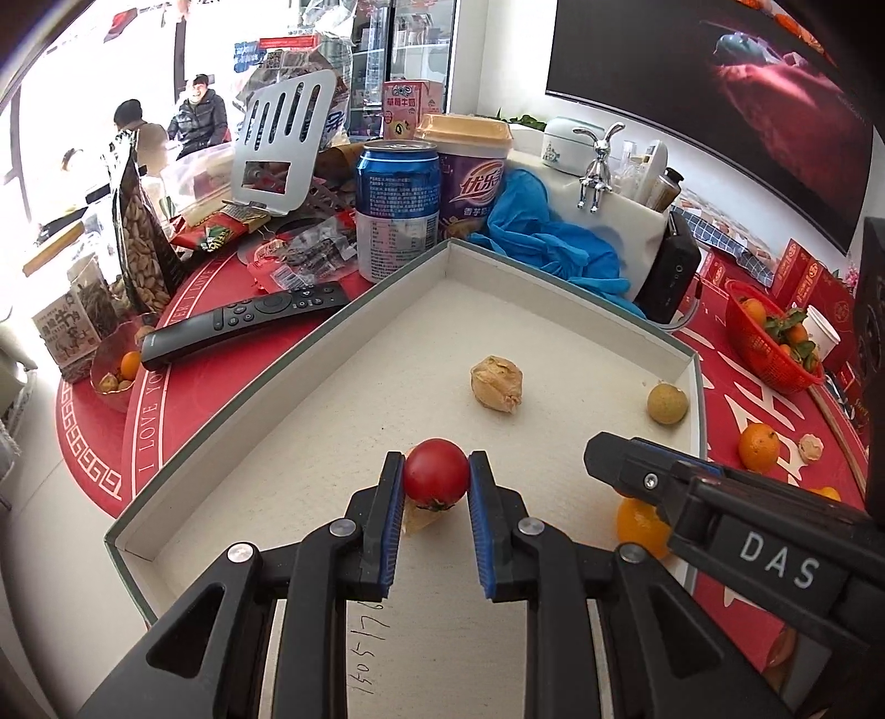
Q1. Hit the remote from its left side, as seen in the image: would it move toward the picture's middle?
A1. yes

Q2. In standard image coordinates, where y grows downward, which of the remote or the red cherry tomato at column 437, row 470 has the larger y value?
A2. the red cherry tomato

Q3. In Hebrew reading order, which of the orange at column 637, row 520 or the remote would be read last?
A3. the remote

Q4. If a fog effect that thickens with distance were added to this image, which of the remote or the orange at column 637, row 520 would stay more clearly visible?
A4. the orange

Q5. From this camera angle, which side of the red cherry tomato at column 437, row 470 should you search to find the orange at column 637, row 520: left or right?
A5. right

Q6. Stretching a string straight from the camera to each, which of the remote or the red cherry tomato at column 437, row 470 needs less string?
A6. the red cherry tomato

